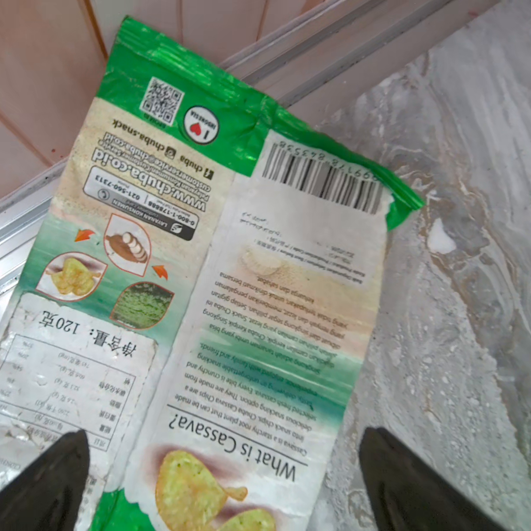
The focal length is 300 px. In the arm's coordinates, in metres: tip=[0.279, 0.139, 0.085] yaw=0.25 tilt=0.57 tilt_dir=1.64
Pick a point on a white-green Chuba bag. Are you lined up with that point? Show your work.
White-green Chuba bag: at (220, 276)
Spot straight below the gripper: (211, 384)
Offset right in the image ≈ 0.006 m
Offset up in the image ≈ 0.054 m
Image right, in the arm's axes = (cos(yaw), sin(yaw)) = (cos(0.25), sin(0.25)) = (0.969, 0.247)
Image up, in the arm's axes = (-sin(yaw), cos(yaw)) = (-0.247, 0.969)
Move = offset right · image right + offset up · image up = 0.006 · (0.969, 0.247) + 0.054 · (-0.247, 0.969) = (-0.008, 0.054) m
Target = tip + move = (0.279, 0.139) + (-0.008, 0.054) = (0.271, 0.193) m
Length of the move = √((-0.008)² + 0.054²) = 0.055 m
Lined up (within 0.02 m)? 0.055 ≥ 0.02, so no
